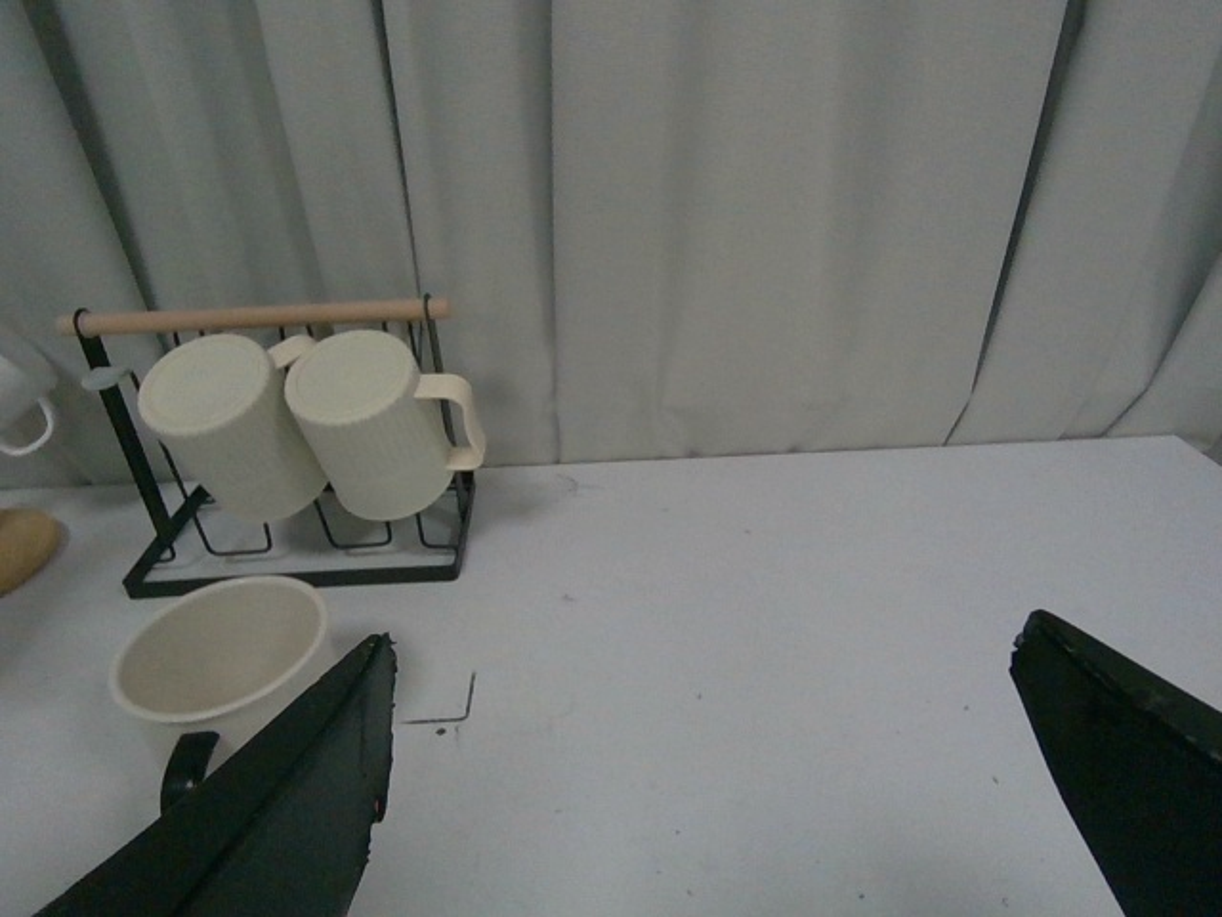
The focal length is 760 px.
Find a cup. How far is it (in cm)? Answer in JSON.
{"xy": [363, 402], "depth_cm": 41.9}
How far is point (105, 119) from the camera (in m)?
0.483
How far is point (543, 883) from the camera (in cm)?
33.5
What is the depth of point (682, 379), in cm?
58.8
